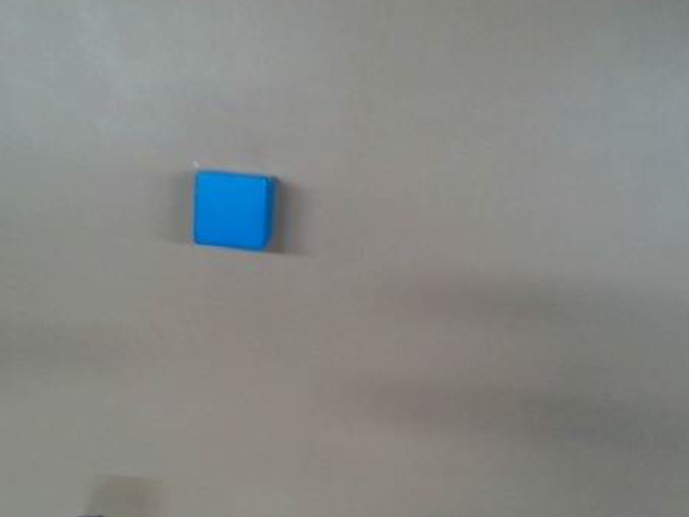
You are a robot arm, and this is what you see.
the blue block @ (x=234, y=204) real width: 5.4 cm
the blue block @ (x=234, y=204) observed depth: 41.0 cm
